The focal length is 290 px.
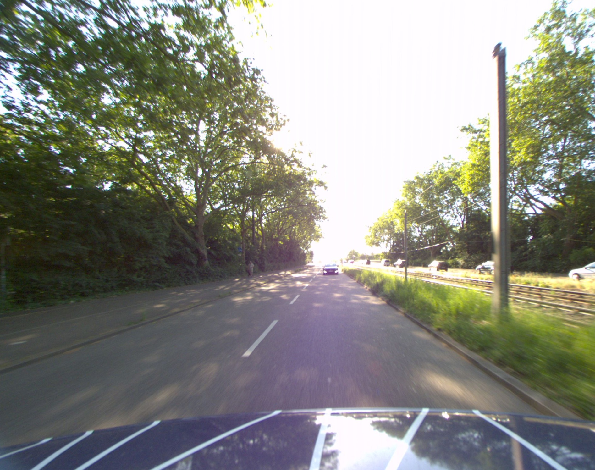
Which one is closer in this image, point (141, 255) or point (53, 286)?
point (53, 286)

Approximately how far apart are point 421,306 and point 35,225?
1571 centimetres

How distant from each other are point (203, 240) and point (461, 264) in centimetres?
3874

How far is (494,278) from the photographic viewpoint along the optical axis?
193 inches

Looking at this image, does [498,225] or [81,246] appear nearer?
[498,225]

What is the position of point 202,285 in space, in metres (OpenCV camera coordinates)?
(-6.67, 3.76, 21.32)

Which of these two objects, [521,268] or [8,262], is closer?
[8,262]

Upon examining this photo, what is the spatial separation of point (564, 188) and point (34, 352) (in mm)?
40023

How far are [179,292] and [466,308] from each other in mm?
15158

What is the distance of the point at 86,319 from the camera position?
31.1 feet

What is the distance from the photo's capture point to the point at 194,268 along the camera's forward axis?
23.7 metres

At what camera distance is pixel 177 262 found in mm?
21250

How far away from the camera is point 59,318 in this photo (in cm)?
977

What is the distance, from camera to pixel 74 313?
10.7 metres

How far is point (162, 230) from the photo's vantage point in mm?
18583

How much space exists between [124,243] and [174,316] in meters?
9.63

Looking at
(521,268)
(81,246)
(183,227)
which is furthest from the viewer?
(521,268)

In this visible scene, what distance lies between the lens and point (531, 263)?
2821cm

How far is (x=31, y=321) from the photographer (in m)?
9.36

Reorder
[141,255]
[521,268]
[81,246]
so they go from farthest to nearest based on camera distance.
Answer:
[521,268] → [141,255] → [81,246]

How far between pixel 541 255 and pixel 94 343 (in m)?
36.7

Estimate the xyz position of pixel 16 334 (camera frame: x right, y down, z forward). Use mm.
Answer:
(-6811, 2507, 7632)

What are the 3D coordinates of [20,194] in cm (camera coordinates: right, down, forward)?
(-1064, -144, 1274)
